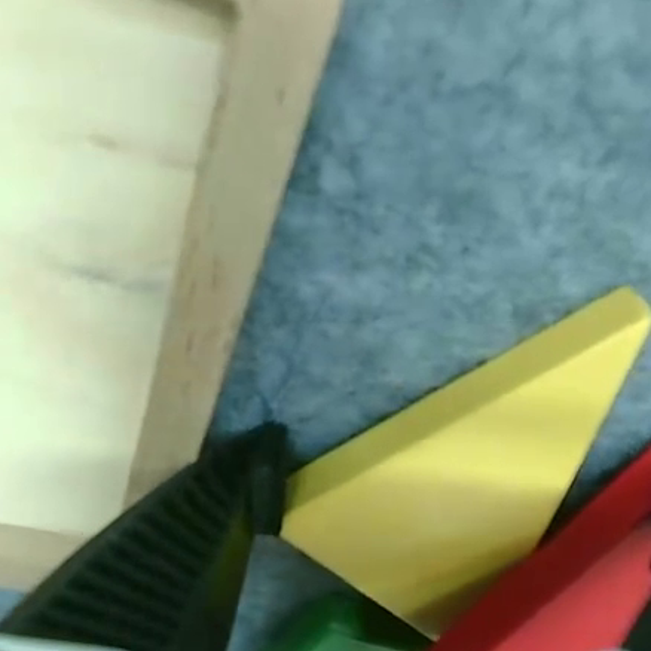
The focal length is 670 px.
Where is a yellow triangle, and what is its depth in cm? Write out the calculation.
Location: (437, 498)
Endpoints: (341, 576), (646, 301)
Span in pixels = sqrt((646 - 341)^2 + (576 - 301)^2) = 411 px
Real span: about 6.7 cm
Depth = focal length * real span / span in pixels = 670 * 6.7 / 411 = 10.9 cm
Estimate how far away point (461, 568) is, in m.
0.117
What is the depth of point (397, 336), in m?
0.099
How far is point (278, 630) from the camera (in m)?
0.150
